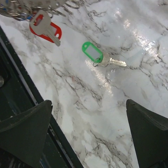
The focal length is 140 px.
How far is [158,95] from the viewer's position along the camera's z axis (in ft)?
0.675

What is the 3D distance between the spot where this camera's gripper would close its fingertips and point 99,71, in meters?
0.112

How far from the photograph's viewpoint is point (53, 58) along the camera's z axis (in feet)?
0.979

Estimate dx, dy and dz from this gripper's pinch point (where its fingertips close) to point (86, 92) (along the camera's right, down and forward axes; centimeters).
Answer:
(0.0, -0.5, 11.6)

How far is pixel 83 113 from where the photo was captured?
27.0 cm

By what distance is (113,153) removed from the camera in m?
0.245

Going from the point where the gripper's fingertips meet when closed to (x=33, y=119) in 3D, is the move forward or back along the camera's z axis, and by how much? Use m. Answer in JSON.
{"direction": "back", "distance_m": 0.041}

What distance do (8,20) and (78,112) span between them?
29.4 cm

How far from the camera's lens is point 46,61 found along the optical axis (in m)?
0.308

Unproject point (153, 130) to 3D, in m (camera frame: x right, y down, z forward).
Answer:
(0.042, 0.028, 0.079)

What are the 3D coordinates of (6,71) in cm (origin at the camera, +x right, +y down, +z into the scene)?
(-19.8, -3.1, 36.2)

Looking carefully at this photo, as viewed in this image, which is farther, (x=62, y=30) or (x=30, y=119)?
(x=62, y=30)

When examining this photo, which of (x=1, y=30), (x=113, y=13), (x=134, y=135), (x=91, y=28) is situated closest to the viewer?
(x=134, y=135)

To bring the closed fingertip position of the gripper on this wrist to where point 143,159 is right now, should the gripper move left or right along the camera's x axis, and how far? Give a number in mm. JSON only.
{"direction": "right", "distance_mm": 39}

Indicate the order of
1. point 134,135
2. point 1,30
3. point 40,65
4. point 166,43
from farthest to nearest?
point 1,30 → point 40,65 → point 166,43 → point 134,135

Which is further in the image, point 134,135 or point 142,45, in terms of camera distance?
point 142,45

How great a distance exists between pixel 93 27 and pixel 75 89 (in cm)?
12.3

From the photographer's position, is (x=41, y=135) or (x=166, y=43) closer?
(x=41, y=135)

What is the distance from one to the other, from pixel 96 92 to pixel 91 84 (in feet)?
0.055

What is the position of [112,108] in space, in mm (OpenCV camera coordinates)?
(50, 43, 242)

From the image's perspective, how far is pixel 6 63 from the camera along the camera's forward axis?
1.214 feet

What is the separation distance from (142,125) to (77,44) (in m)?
0.210

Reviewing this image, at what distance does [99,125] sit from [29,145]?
0.173 metres

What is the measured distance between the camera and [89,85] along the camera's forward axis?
0.261 meters

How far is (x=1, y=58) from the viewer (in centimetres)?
37.5

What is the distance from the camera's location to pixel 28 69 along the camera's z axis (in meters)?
0.335

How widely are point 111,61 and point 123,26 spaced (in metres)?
0.061
